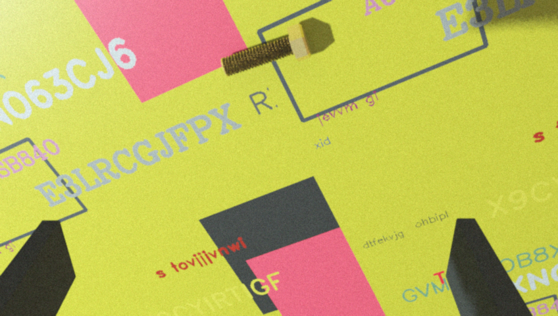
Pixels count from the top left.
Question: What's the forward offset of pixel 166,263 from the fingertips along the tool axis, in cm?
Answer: around 18.8 centimeters

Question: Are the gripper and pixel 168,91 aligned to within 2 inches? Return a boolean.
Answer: false

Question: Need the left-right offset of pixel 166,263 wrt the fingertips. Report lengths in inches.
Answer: left by 3.3 inches

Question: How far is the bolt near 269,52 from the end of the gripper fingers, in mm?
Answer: around 174 millimeters

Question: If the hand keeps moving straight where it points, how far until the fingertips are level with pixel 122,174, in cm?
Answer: around 18.7 centimeters

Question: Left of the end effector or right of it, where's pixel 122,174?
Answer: left

